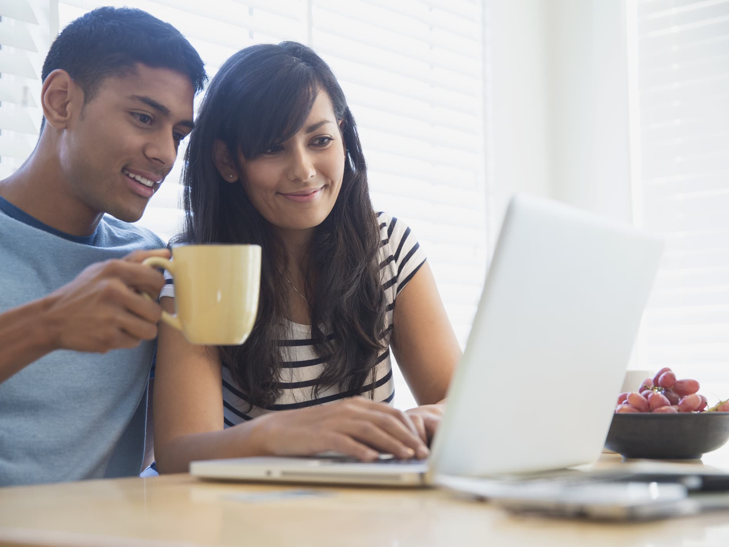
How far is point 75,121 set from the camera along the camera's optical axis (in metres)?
1.39

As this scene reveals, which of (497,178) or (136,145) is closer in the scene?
(136,145)

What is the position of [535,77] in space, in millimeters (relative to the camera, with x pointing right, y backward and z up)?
(726, -3252, 832)

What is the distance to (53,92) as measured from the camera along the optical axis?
142cm

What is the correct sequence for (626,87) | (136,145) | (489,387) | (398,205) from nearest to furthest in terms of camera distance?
(489,387), (136,145), (398,205), (626,87)

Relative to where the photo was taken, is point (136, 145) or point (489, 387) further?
point (136, 145)

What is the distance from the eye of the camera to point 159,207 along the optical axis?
1.89 meters

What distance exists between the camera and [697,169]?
2873mm

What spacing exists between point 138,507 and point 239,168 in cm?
98

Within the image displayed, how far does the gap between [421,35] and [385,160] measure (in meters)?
0.54

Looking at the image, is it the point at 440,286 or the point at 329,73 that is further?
the point at 440,286

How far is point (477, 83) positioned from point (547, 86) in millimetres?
460

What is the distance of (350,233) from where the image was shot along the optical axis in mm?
1630

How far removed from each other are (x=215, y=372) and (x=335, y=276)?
34 cm

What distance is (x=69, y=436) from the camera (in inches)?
48.6

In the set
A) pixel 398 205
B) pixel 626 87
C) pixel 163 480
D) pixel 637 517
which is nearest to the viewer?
pixel 637 517

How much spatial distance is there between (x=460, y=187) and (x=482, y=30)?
2.21 ft

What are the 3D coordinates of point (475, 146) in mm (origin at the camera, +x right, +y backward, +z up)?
(432, -2968, 494)

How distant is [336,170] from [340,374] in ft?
1.34

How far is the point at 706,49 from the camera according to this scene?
2865 mm

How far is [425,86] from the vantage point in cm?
277

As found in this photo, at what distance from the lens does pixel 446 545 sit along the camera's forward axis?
487mm

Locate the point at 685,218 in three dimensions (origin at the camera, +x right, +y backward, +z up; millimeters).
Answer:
(1207, -2884, 207)
